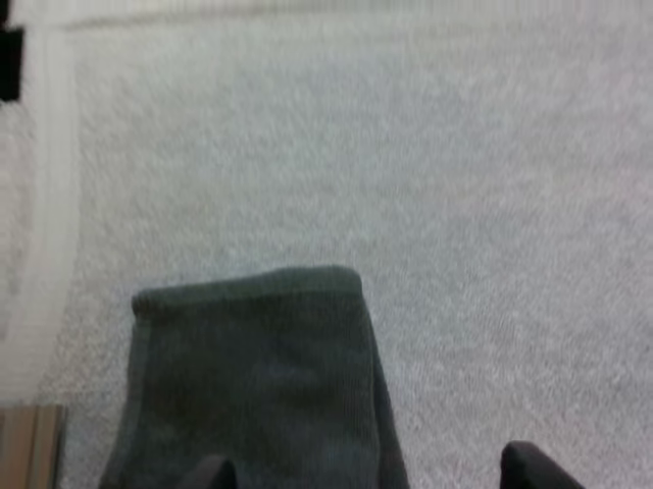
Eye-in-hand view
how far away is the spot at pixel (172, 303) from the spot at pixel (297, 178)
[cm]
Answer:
~12 centimetres
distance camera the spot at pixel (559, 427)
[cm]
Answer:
Looks like 38 centimetres.
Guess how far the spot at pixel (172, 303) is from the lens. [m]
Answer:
It's 0.39 metres away.
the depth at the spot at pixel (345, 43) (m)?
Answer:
About 0.46 metres.
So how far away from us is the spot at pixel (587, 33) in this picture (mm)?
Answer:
Estimated at 467 millimetres.
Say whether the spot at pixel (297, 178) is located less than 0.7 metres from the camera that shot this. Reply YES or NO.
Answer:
YES
